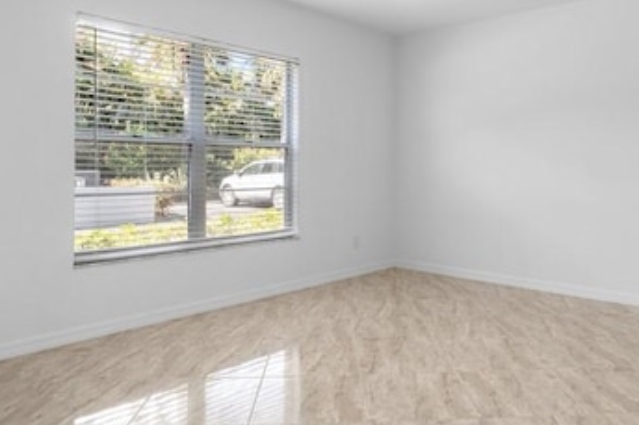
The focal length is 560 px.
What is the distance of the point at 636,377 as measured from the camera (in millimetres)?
2827

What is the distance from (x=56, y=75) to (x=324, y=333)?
7.39 feet

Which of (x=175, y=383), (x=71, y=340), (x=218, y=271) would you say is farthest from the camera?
(x=218, y=271)

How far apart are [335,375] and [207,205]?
1880 millimetres

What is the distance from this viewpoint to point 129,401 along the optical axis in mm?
2708

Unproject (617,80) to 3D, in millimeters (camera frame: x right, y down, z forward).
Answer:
(2367, -1045, 4234)

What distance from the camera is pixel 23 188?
10.9 ft

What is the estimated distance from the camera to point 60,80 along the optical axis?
135 inches

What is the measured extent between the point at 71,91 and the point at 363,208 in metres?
2.89

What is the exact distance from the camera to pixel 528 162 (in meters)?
4.82

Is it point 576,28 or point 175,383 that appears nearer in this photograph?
point 175,383

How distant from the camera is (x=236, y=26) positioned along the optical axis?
4.33 metres

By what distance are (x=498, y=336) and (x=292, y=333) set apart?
131 cm

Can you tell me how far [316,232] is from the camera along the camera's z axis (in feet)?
16.7

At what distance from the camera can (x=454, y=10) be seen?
474 centimetres

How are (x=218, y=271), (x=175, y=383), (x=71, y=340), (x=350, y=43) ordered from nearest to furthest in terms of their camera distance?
1. (x=175, y=383)
2. (x=71, y=340)
3. (x=218, y=271)
4. (x=350, y=43)

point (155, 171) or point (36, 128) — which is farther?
point (155, 171)

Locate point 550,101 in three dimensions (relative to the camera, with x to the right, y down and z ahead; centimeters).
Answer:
(199, -96, 464)

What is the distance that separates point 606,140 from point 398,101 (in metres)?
2.14

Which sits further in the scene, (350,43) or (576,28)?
(350,43)

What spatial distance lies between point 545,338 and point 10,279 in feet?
10.3

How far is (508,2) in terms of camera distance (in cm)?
448

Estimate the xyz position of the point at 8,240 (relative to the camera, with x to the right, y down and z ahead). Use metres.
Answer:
(-1.70, 0.14, 3.28)
